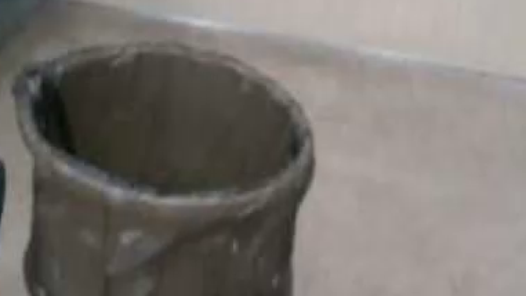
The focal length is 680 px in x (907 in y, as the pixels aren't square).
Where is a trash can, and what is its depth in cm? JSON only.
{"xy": [162, 262], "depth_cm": 48.2}
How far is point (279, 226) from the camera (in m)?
0.52
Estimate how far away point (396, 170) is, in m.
1.10
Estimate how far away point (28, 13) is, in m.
1.42
